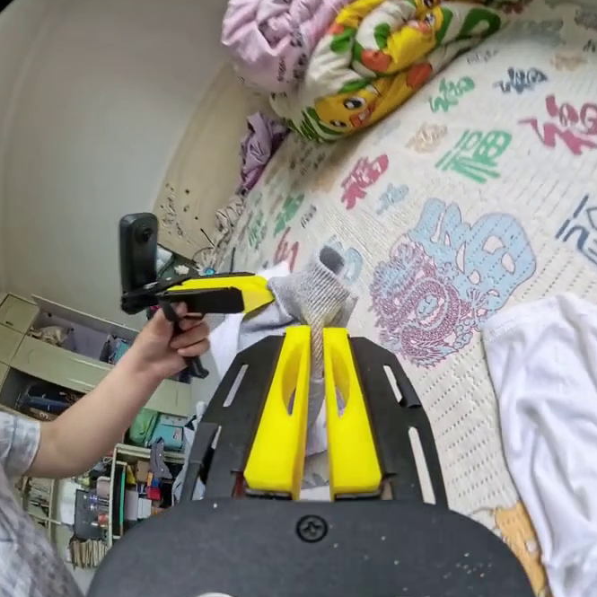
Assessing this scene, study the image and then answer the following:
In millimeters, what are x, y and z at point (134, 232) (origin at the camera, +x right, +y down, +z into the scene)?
(-164, -70, 224)

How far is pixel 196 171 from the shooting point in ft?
5.243

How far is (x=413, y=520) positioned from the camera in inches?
1.42

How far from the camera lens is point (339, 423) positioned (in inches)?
2.73

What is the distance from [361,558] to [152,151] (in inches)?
83.07

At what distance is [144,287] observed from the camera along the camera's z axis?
246 mm

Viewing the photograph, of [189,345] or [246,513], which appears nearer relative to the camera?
[246,513]

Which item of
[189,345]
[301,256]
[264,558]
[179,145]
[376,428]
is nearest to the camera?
[264,558]

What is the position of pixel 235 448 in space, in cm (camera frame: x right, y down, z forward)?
(-1.9, 4.1, 6.2)

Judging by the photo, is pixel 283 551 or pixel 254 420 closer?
pixel 283 551

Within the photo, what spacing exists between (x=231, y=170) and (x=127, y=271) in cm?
162.3

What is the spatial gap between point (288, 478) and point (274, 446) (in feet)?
0.035

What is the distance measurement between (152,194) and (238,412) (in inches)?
82.64

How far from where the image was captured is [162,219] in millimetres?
1777

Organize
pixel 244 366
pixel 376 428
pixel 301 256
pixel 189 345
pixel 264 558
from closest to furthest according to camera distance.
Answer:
pixel 264 558 → pixel 376 428 → pixel 244 366 → pixel 189 345 → pixel 301 256

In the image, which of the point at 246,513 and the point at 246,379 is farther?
the point at 246,379

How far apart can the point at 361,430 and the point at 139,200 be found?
7.189 ft

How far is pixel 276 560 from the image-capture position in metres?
0.032

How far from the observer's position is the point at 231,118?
1.401m

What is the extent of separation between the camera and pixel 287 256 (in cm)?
58.0

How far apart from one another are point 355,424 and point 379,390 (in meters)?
0.017

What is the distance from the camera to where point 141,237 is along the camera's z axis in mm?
235

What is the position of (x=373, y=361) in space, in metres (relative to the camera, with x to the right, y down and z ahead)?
(0.029, 0.024, 0.094)
